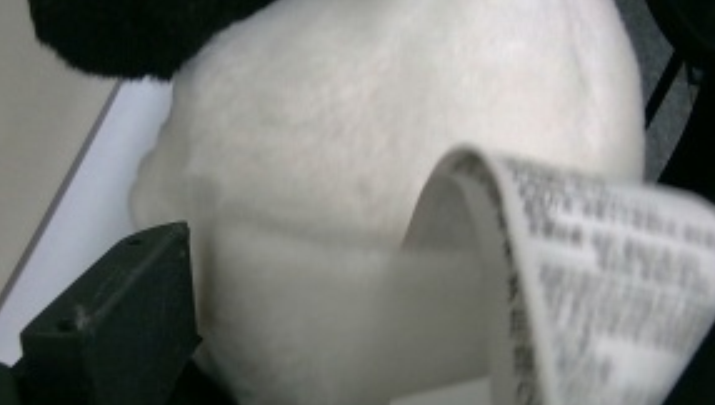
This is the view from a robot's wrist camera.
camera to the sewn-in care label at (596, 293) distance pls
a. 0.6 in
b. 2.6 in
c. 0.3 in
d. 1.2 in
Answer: b.
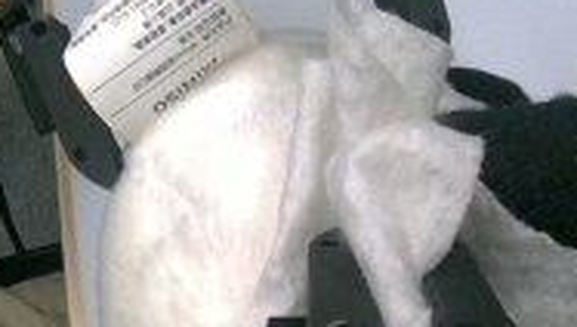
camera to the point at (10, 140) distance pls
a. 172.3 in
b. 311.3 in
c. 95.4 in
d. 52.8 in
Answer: d.
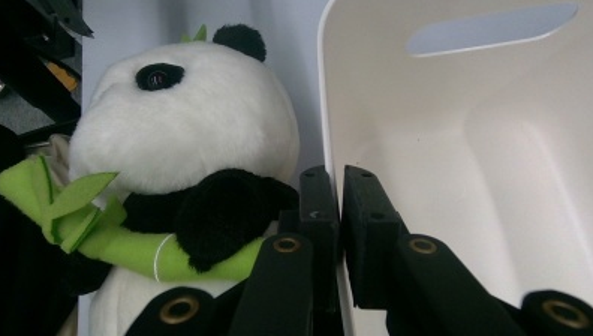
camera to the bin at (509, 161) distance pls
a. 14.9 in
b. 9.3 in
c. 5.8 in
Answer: b.
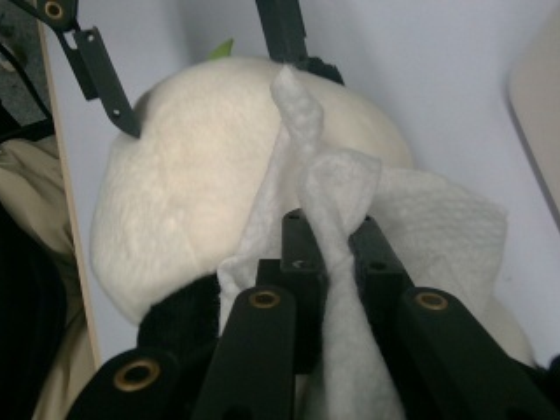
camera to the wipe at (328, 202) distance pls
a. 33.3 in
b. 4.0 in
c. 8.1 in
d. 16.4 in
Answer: b.
